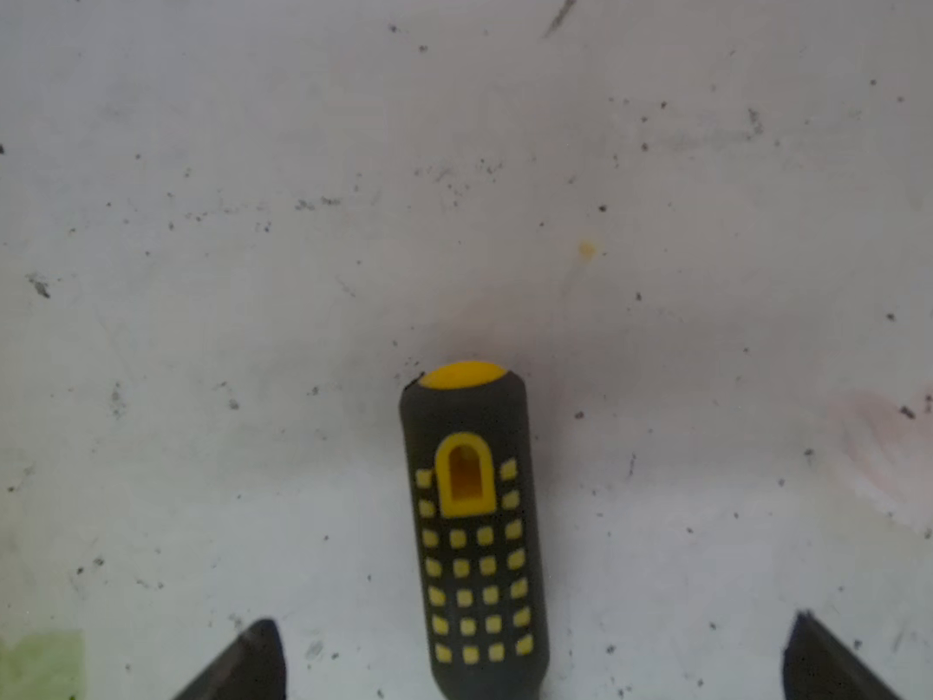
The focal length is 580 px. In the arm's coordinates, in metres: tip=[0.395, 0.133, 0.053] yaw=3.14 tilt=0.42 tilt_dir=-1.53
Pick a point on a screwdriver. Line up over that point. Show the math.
Screwdriver: at (466, 402)
Spot straight below the gripper: (542, 565)
Offset right in the picture ≈ -0.015 m
Offset up in the picture ≈ 0.032 m
Picture right, in the arm's axes = (cos(yaw), sin(yaw)) = (cos(3.14), sin(3.14)) = (-1.000, 0.002)
Picture up, in the arm's axes = (-sin(yaw), cos(yaw)) = (-0.002, -1.000)
Move = offset right × picture right + offset up × picture up = -0.015 × (-1.000, 0.002) + 0.032 × (-0.002, -1.000) = (0.015, -0.032) m
Goal = tip + move = (0.395, 0.133) + (0.015, -0.032) = (0.410, 0.101) m
Distance to move = √(0.015² + (-0.032)²) = 0.035 m
Lined up before moving (within 0.02 m)? 0.035 ≥ 0.02, so no
